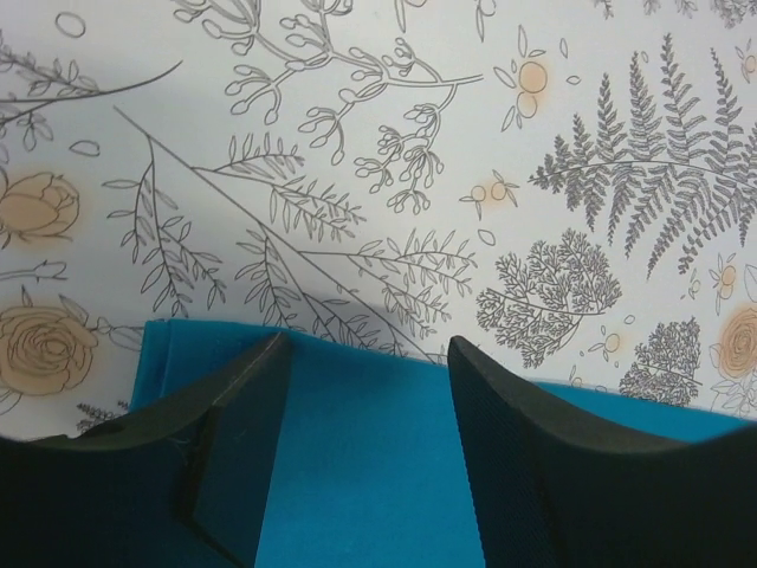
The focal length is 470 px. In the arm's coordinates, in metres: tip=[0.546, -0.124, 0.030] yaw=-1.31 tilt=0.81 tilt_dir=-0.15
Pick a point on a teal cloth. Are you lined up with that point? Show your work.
Teal cloth: at (369, 485)
Spot straight below the gripper: (350, 334)
Offset right in the picture ≈ 0.008 m
Offset up in the picture ≈ -0.059 m
Picture right, in the arm's axes = (cos(yaw), sin(yaw)) = (cos(-1.31), sin(-1.31)) = (0.258, -0.966)
Picture up, in the arm's axes = (-sin(yaw), cos(yaw)) = (0.966, 0.258)
Move = offset right · picture right + offset up · picture up = 0.008 · (0.258, -0.966) + (-0.059) · (0.966, 0.258) = (-0.055, -0.023) m
Target = tip + move = (0.546, -0.124) + (-0.055, -0.023) = (0.491, -0.147) m
Distance to move = √((-0.055)² + (-0.023)²) = 0.060 m
Lined up (within 0.02 m)? 0.060 ≥ 0.02, so no
